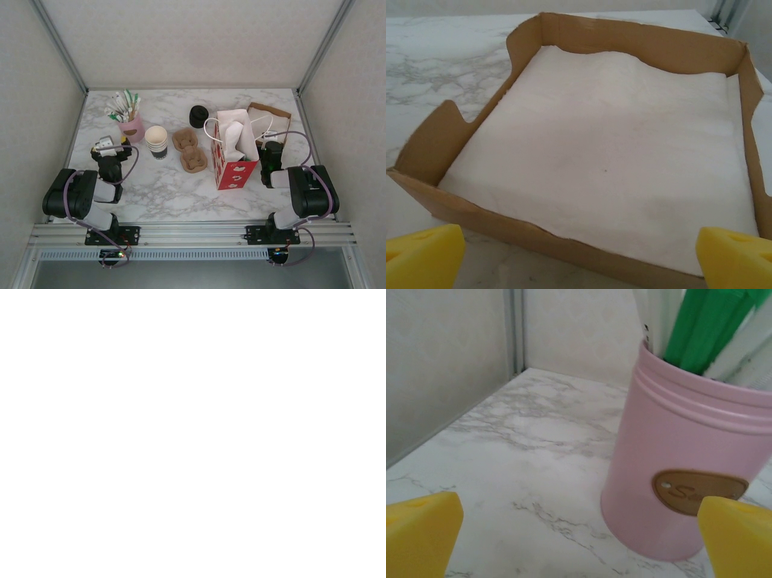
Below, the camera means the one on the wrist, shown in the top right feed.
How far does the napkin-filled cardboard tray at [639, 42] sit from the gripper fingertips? about 19.7 cm
